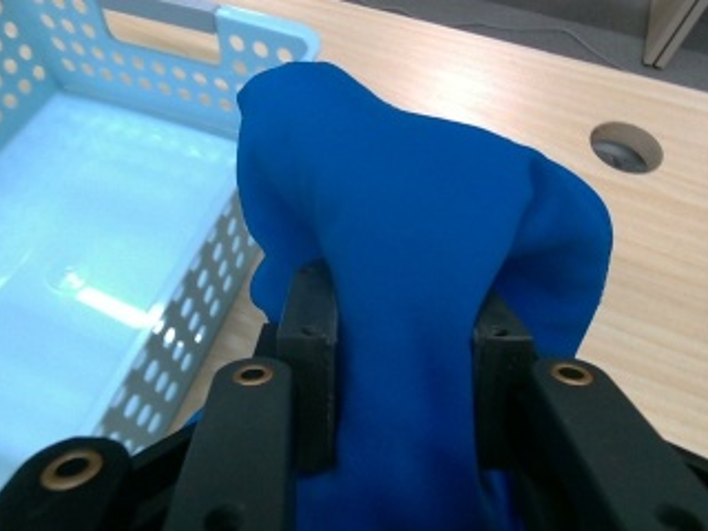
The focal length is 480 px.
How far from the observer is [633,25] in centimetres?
154.7

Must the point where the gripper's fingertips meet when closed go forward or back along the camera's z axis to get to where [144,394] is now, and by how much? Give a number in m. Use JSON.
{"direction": "forward", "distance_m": 0.077}

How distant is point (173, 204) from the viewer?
0.964 ft

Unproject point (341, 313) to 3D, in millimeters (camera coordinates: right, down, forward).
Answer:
(-2, 8, 80)

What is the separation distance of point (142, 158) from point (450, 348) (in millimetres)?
294

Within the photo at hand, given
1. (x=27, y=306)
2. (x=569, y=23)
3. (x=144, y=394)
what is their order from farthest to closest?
(x=569, y=23), (x=27, y=306), (x=144, y=394)

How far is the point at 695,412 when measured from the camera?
24.9 centimetres

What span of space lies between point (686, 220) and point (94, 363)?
0.360 metres

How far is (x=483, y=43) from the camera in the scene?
38.9 cm

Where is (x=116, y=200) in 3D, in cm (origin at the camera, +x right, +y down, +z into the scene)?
(-14.8, -4.1, 29.4)

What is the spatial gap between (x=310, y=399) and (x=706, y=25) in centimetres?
202.0

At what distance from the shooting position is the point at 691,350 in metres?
0.265

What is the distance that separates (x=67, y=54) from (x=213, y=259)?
213mm

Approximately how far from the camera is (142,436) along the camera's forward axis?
20.0 centimetres

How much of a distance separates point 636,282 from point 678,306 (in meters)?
0.025

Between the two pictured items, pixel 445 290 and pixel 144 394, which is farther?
pixel 144 394

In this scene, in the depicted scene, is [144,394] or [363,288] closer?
[363,288]

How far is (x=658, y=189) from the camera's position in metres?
0.321

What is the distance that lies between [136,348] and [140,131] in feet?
0.695

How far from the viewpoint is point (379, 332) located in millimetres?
76

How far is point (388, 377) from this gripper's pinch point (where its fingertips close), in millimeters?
40

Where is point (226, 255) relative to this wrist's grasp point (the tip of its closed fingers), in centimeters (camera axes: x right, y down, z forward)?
(-6.7, -1.1, 11.8)

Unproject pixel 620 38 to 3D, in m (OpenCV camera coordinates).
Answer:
(0.827, -0.705, 1.511)

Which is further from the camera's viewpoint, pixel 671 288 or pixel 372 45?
pixel 372 45

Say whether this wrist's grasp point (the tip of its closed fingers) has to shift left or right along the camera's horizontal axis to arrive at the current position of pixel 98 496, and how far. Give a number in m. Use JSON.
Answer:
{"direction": "left", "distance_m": 0.033}

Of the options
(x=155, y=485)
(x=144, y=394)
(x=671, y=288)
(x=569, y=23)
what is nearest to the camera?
(x=155, y=485)

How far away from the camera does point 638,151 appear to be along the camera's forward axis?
35.6 cm
